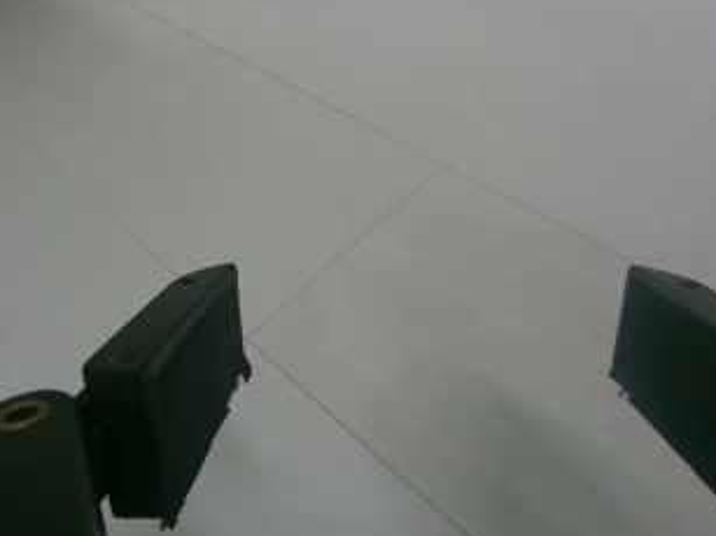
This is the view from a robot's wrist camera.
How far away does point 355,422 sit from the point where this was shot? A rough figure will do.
130mm
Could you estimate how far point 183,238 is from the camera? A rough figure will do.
174mm
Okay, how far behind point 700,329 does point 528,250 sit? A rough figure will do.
87mm
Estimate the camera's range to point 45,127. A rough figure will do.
221mm
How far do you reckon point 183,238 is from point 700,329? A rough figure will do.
151mm
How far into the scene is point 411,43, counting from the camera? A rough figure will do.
234mm
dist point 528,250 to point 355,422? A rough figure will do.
75mm
